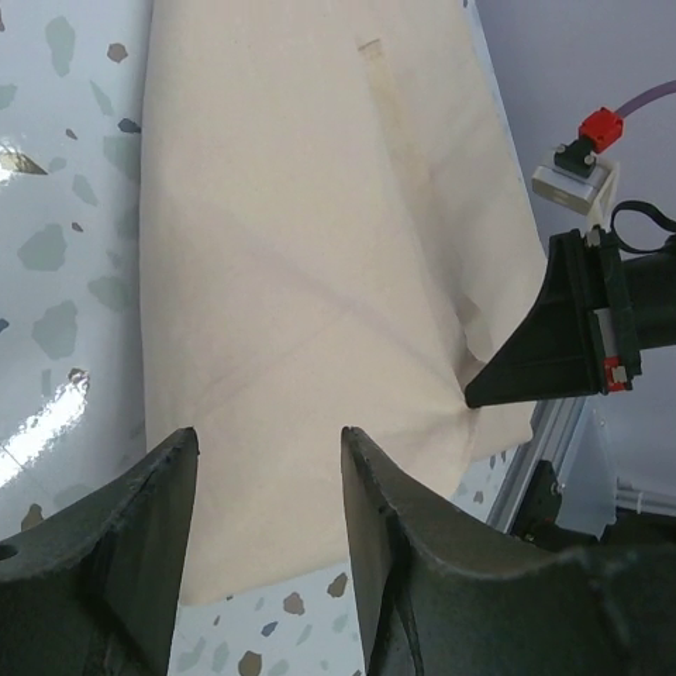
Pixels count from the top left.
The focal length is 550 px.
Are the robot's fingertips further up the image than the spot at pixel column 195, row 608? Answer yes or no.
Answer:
Yes.
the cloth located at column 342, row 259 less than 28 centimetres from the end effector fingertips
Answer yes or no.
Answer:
Yes.
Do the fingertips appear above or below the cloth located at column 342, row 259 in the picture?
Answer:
Below.
